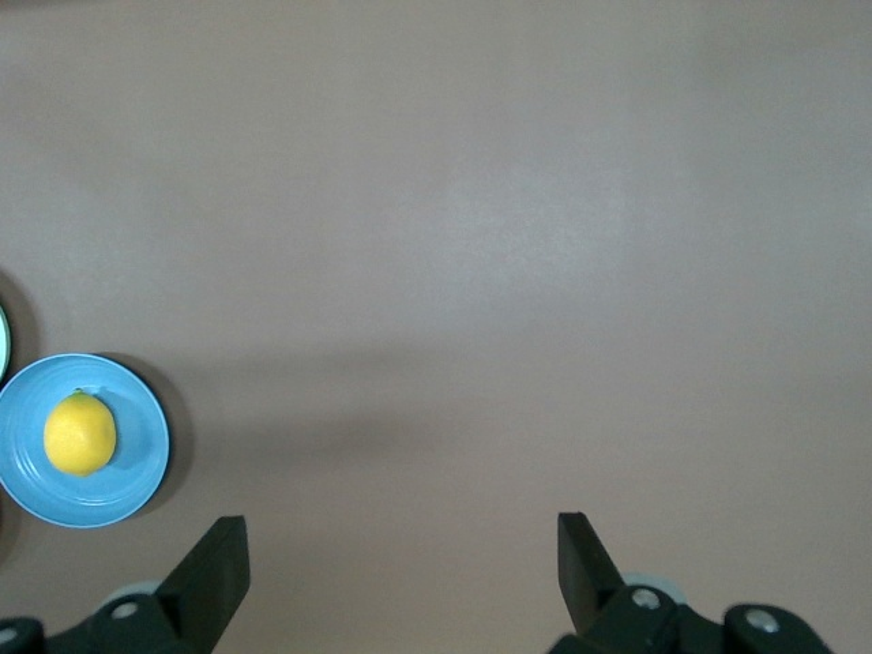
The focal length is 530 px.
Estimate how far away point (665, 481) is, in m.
0.613
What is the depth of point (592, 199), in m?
0.587
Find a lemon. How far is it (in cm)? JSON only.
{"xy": [82, 433], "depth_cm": 54.4}
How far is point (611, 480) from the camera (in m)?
0.613
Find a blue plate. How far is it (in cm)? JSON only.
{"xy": [136, 478], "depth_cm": 59.4}
